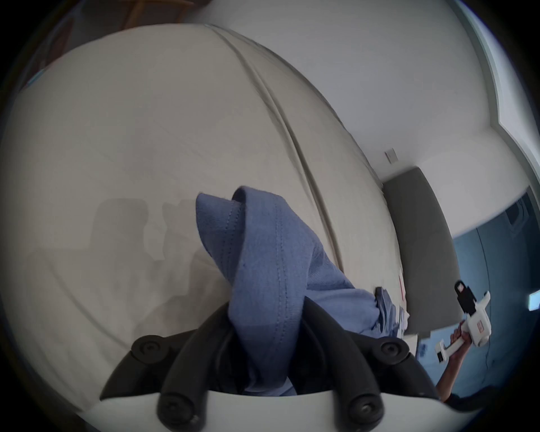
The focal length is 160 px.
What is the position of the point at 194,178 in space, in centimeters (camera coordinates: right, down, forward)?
(-8.4, -4.2, 16.1)

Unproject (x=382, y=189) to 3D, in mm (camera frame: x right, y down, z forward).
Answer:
(1184, -283, 1407)

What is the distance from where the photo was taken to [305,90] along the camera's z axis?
0.756m

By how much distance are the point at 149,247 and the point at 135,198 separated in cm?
4.7

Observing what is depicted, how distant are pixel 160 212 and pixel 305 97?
2.723ft

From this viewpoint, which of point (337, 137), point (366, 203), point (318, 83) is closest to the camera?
point (366, 203)

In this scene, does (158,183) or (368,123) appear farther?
(368,123)

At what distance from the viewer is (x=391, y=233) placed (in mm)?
911

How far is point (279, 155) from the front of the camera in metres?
0.278

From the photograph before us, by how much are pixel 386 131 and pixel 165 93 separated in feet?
5.151

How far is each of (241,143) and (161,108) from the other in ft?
0.443

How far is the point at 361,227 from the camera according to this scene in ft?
1.493

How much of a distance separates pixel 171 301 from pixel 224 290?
5.0 cm

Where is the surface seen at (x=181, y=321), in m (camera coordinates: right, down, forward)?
(-0.076, 0.091, 0.105)

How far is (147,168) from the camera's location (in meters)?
0.128

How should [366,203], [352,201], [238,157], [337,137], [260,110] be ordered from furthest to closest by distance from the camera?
[337,137], [366,203], [352,201], [260,110], [238,157]

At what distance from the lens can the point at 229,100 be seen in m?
0.249

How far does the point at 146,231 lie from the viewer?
113 mm

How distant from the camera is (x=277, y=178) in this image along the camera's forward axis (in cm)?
25.2

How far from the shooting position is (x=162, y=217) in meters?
0.126

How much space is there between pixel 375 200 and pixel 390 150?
0.850 m

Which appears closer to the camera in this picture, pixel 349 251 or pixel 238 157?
pixel 238 157

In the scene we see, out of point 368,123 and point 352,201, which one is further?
point 368,123
